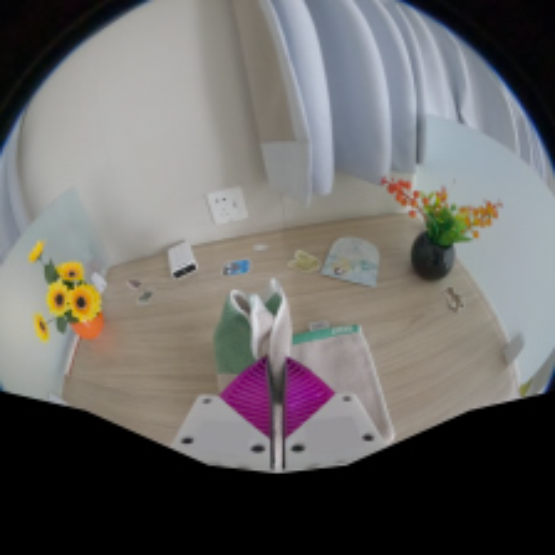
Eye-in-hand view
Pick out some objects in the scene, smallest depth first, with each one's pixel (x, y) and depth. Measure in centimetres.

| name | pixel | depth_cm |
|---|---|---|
| black vase | [432, 261] | 33.6 |
| white rectangular box | [182, 261] | 47.8 |
| blue sticker | [236, 266] | 48.0 |
| white wall socket | [226, 206] | 50.3 |

